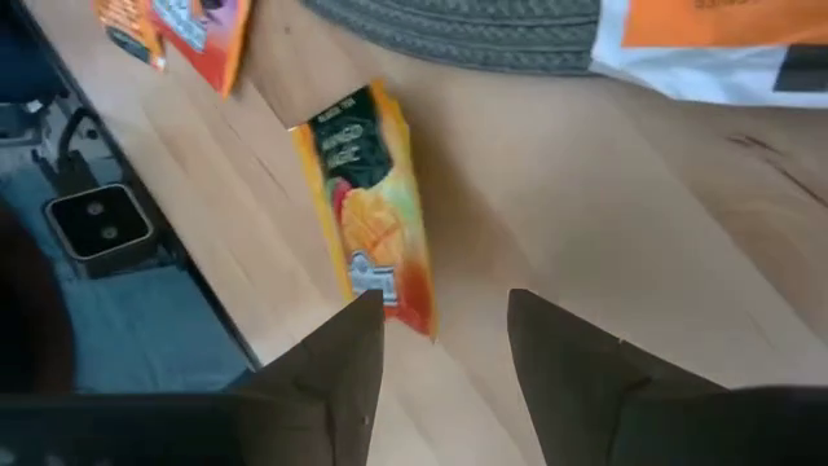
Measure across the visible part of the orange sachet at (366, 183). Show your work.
True size: about 7.2 cm
Opposite edges: (340, 101), (413, 327)
Size in the image = sqrt((413 - 340)^2 + (327 - 101)^2) = 237 px
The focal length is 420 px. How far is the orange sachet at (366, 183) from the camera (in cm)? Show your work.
Distance from the camera = focal length * true size / size in the image = 420 * 7.2 / 237 = 12.8 cm
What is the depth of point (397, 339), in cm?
16.4
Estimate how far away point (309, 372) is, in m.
0.063
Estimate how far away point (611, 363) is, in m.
0.067
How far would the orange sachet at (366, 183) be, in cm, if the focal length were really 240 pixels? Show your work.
Distance from the camera = focal length * true size / size in the image = 240 * 7.2 / 237 = 7.3 cm
